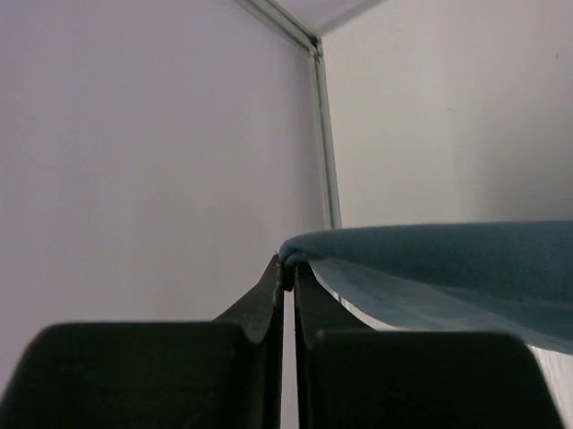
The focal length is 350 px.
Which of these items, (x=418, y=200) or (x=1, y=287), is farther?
(x=418, y=200)

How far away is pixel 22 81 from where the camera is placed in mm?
310

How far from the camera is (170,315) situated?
0.38 metres

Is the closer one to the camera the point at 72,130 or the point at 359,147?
the point at 72,130

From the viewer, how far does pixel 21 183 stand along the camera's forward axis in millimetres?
296

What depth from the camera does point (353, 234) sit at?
0.16m

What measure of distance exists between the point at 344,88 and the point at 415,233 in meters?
0.52

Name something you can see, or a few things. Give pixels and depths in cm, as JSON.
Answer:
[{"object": "cloth", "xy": [448, 259], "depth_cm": 15.6}]

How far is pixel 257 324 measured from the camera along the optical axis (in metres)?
0.08

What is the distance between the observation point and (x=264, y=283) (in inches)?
4.21

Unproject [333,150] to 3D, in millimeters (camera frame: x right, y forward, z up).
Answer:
(74, 619, 115)

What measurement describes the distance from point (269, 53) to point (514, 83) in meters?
0.38

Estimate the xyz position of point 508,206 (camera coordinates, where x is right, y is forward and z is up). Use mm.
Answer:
(273, 438, 13)

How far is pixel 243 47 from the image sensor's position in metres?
0.56

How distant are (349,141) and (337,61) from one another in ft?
0.52

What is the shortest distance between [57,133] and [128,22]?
170 millimetres

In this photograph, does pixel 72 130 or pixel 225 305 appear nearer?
pixel 72 130

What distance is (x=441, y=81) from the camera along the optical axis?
507 millimetres
